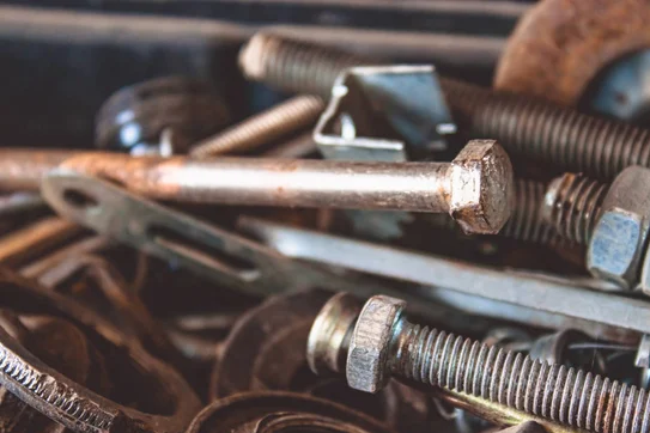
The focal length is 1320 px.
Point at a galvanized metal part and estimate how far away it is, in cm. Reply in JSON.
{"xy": [483, 286], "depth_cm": 25.6}
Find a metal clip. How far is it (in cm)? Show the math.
Pixel: (384, 115)
Edges: (316, 126), (445, 104)
Apparent span = √((445 − 316)² + (126 − 104)²) = 131 px
Real span ≈ 2.7 cm
Distance from the camera = focal length × real span / apparent span = 1320 × 2.7 / 131 = 27.2 cm
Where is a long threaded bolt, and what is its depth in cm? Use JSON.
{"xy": [473, 113], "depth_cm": 27.6}
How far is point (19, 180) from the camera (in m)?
0.298
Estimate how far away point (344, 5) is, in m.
0.334
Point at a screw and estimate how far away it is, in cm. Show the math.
Pixel: (321, 183)
Edges: (16, 158), (511, 190)
Apparent span = √((511 − 16)² + (190 − 158)²) = 496 px
Real span ≈ 9.2 cm
Distance from the camera = focal length × real span / apparent span = 1320 × 9.2 / 496 = 24.5 cm
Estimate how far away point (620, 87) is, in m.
0.280
